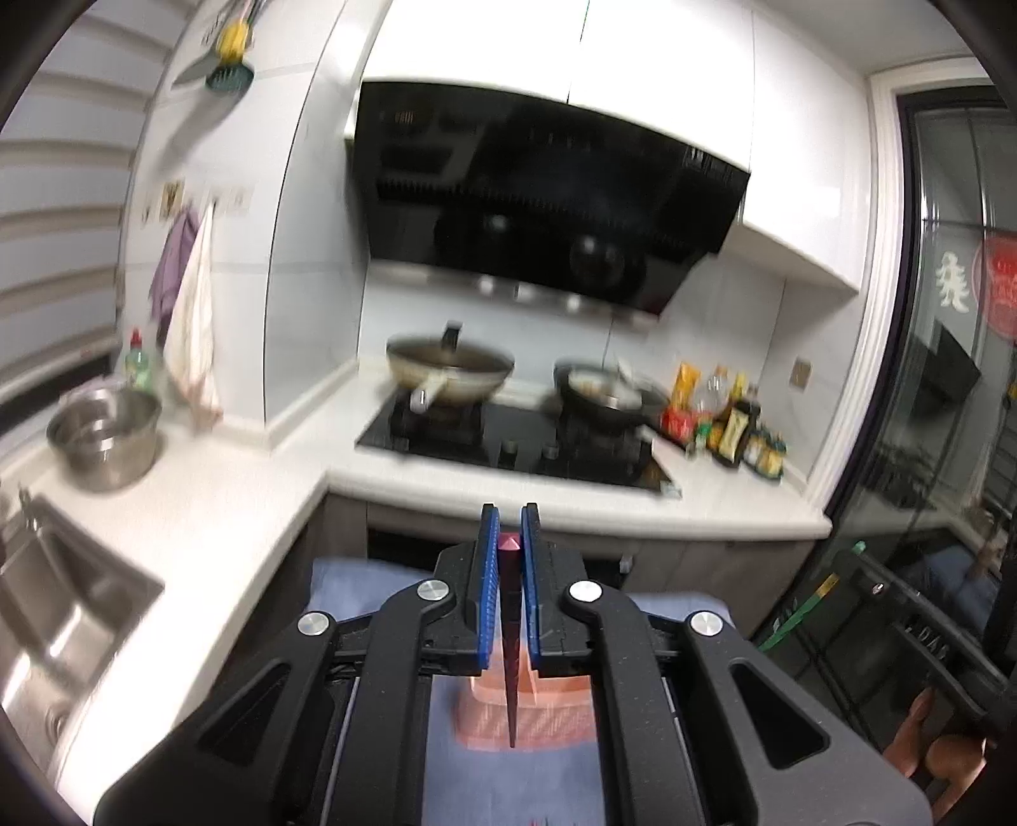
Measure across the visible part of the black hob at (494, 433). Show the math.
Real size ≈ 71.5 cm
Endpoints: (376, 416), (652, 458)
Size in pixels = sqrt((652 - 376)^2 + (458 - 416)^2) = 279 px
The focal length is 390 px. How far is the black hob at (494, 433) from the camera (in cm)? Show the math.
Depth = focal length * real size / size in pixels = 390 * 71.5 / 279 = 99.9 cm
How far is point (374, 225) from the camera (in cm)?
93.6
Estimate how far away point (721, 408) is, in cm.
117.5
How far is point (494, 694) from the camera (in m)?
0.276
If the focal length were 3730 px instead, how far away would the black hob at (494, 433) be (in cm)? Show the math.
Depth = focal length * real size / size in pixels = 3730 * 71.5 / 279 = 955.9 cm
